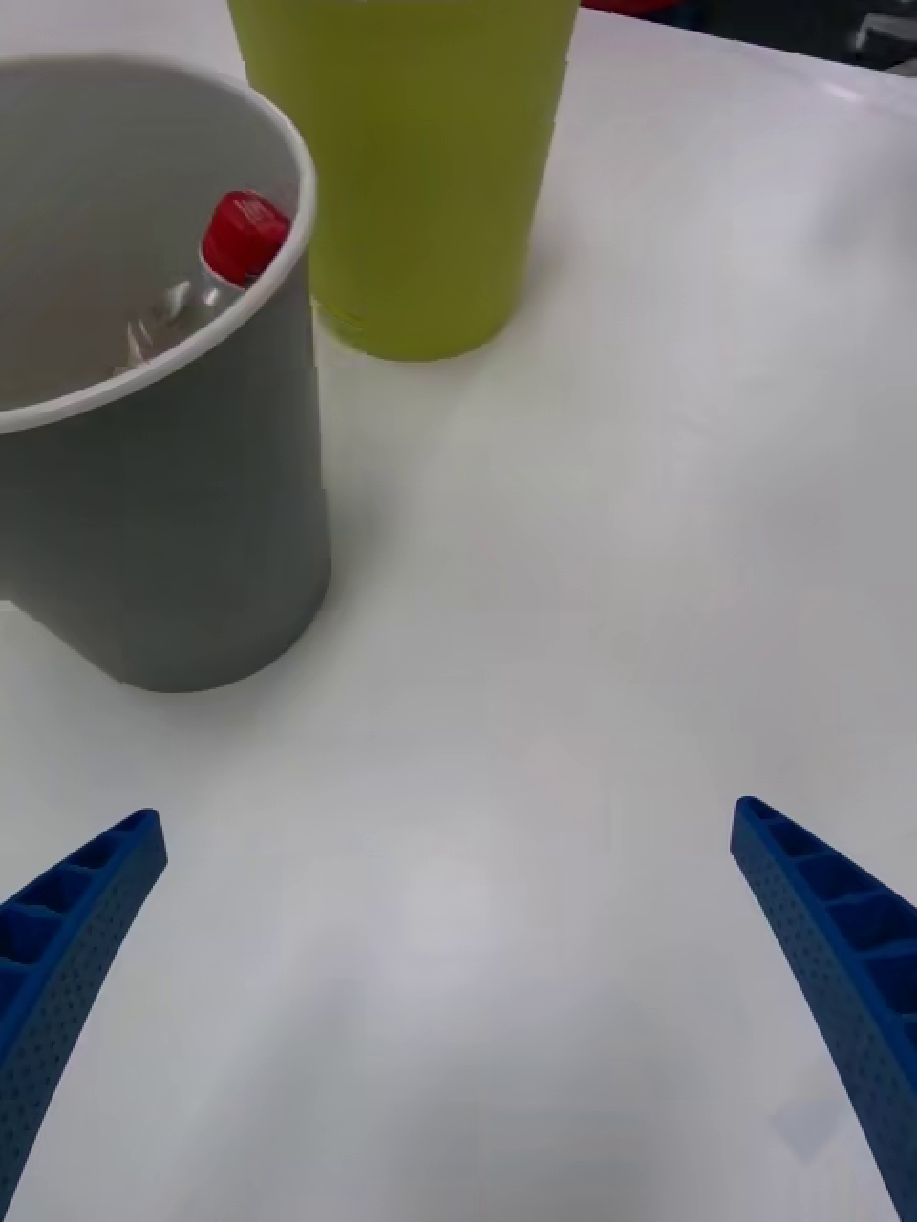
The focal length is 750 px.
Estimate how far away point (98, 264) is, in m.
0.36
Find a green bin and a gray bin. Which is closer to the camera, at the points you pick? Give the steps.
Green bin: at (428, 174), depth ~ 40.8 cm
Gray bin: at (174, 480), depth ~ 25.2 cm
Compare the depths: 25.2 < 40.8
Answer: gray bin
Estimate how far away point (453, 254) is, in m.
0.46
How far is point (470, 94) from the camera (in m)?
0.37
